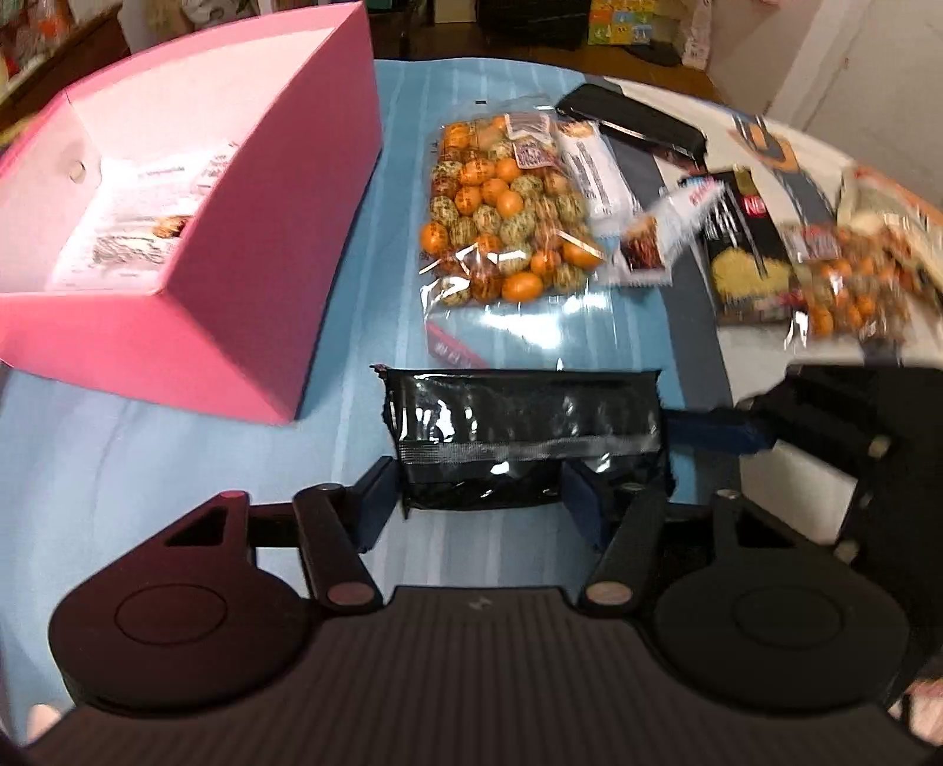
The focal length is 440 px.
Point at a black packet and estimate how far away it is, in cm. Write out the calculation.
Position in the image: (479, 440)
Edges: (522, 505), (524, 370)
Span in the image = sqrt((524 - 522)^2 + (505 - 370)^2) = 135 px
Actual span: about 5.1 cm
Depth = focal length * actual span / span in the image = 440 * 5.1 / 135 = 16.6 cm
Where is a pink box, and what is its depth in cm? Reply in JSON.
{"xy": [224, 336], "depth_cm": 12.4}
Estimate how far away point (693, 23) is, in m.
1.067
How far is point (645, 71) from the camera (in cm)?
116.2
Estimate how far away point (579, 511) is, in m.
0.120
